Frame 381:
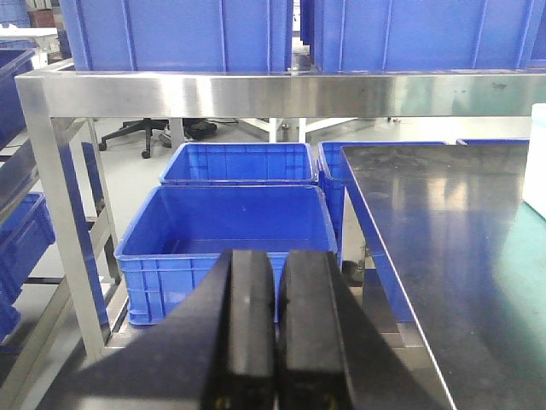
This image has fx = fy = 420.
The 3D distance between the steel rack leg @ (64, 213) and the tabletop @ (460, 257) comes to 57.2 centimeters.
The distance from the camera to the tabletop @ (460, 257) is 36.8 centimeters.
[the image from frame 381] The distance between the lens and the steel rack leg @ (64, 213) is 67.2 centimeters.
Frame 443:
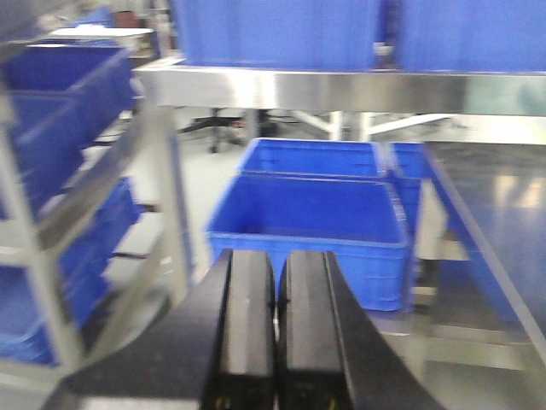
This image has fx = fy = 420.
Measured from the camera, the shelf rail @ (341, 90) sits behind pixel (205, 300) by 56.2 centimeters.
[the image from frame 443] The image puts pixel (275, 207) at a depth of 114.5 centimeters.
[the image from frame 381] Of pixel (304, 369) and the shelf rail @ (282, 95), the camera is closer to pixel (304, 369).
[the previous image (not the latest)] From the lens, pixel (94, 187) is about 130.9 centimeters away.
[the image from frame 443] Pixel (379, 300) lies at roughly 84.4 centimeters from the camera.
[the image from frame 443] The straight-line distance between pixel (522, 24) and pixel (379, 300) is 53.8 centimeters.
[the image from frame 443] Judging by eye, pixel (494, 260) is 37.9 centimeters from the camera.
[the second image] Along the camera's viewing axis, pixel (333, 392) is 7.0 centimeters out.
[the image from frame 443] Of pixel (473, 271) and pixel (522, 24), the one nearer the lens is pixel (473, 271).
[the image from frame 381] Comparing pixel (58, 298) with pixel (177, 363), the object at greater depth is pixel (58, 298).
